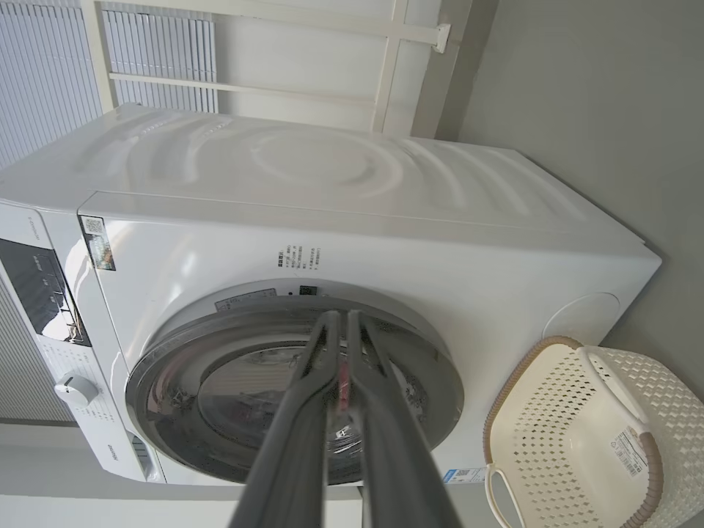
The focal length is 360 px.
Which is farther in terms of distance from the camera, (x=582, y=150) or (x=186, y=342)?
(x=582, y=150)

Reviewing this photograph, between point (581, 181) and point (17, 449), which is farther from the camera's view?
point (17, 449)

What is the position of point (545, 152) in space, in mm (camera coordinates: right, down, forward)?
(388, -224, 760)

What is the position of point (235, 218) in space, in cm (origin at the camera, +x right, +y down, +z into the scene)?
(-13.0, -5.0, 39.9)

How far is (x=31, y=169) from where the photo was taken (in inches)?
17.12

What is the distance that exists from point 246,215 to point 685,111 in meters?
0.580

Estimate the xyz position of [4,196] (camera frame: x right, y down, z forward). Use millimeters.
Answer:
(-390, -78, 378)

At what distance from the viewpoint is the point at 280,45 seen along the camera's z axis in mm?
1151

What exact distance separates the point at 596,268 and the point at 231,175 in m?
0.490

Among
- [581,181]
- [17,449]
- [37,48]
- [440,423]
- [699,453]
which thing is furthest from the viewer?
[17,449]

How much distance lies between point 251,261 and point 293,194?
110mm

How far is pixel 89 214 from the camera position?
373 mm

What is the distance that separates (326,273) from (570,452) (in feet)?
1.784

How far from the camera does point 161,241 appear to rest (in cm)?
38.9

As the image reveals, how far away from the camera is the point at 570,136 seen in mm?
699

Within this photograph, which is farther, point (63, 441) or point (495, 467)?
point (63, 441)

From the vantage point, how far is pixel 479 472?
0.766m

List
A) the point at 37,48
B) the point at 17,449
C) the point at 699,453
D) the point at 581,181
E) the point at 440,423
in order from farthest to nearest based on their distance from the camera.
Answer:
1. the point at 17,449
2. the point at 37,48
3. the point at 581,181
4. the point at 440,423
5. the point at 699,453

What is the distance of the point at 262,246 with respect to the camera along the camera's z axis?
40.3cm

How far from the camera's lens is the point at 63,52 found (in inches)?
41.56

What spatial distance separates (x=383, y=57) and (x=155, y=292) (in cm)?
106.6

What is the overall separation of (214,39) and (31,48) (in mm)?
547

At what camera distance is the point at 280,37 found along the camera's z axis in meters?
1.138
